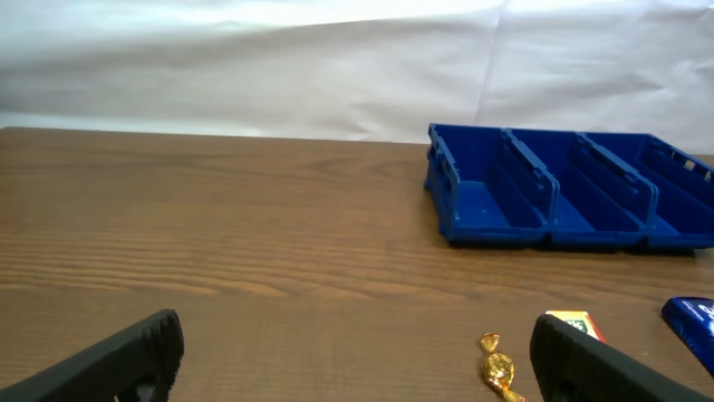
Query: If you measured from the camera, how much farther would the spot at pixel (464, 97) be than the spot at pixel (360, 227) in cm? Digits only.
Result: 15.3
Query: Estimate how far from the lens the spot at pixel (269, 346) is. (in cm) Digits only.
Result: 27.7
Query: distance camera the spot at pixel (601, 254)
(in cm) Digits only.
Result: 38.3
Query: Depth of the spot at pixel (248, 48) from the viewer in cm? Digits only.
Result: 53.7
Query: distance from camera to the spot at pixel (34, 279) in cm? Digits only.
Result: 32.4
